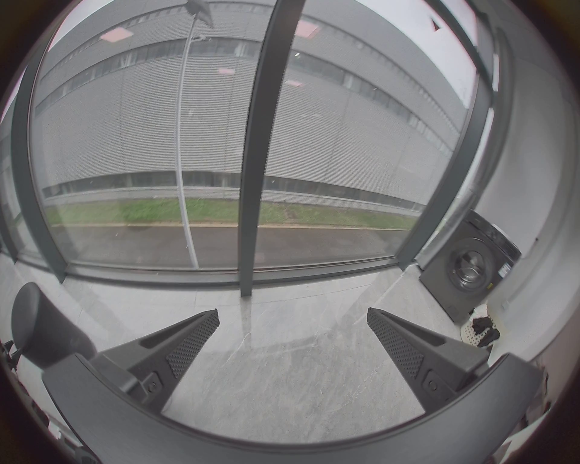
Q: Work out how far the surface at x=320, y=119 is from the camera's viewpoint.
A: That's 20.5in.
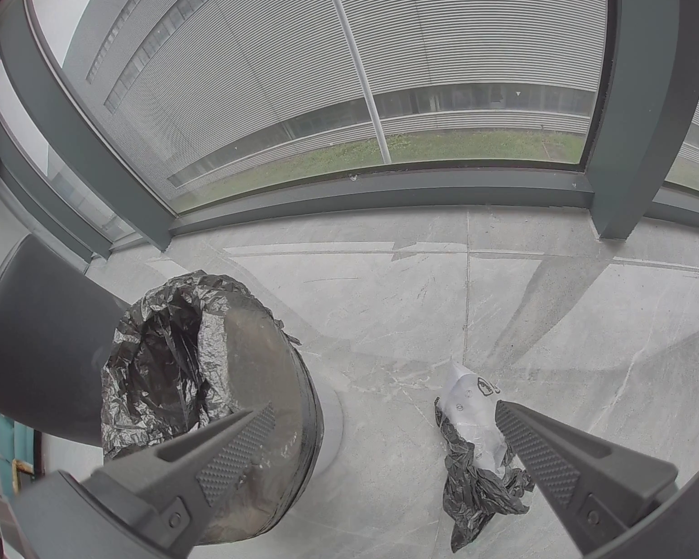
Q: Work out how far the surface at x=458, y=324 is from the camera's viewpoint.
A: That's 12.9in.
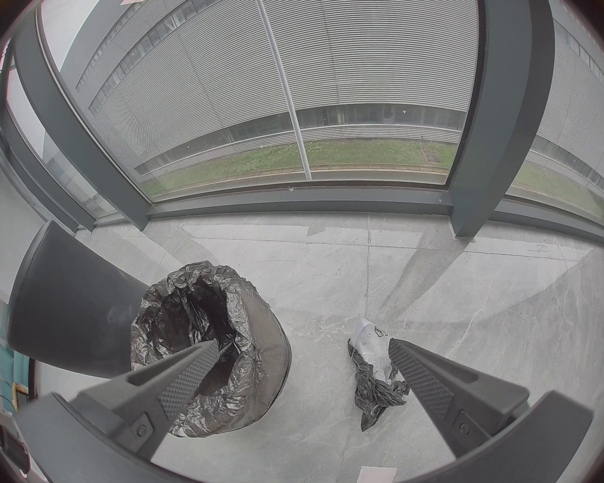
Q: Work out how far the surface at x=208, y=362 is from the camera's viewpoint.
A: That's 3.0in.
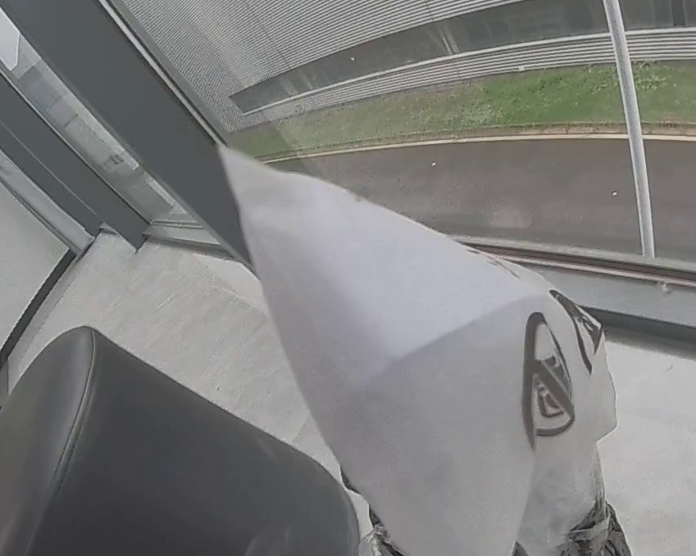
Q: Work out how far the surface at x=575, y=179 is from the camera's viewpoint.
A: That's 18.3in.
